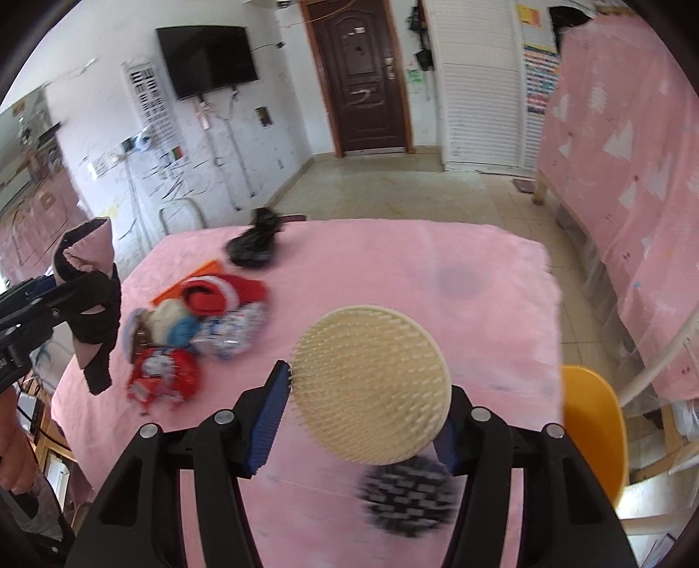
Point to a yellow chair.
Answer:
(594, 428)

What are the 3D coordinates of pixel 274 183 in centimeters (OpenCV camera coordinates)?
(-67.9, -102.2, 218.5)

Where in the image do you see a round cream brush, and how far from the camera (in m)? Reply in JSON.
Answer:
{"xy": [371, 387], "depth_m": 0.088}

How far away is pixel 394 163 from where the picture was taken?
97.18 inches

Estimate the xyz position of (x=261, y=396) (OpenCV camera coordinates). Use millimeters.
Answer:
(-32, 35, 88)

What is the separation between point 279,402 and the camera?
95 millimetres

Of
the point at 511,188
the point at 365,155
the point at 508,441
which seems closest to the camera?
the point at 508,441

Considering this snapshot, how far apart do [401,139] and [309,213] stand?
1549mm

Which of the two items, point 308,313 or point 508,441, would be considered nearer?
point 508,441

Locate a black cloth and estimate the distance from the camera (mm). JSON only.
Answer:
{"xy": [255, 245], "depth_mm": 259}

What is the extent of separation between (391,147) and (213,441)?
3.208m

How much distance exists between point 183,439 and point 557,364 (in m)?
0.229

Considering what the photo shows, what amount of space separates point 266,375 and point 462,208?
1.870m

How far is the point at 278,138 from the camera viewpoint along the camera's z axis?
2138 millimetres

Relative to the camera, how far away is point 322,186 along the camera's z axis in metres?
2.338

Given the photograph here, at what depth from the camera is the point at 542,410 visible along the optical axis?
12.4cm

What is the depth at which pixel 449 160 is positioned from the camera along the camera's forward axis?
2123 mm

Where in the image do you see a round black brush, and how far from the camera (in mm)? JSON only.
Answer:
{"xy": [410, 498], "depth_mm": 107}

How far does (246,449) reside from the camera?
66 millimetres

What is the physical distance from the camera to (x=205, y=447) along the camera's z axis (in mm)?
60
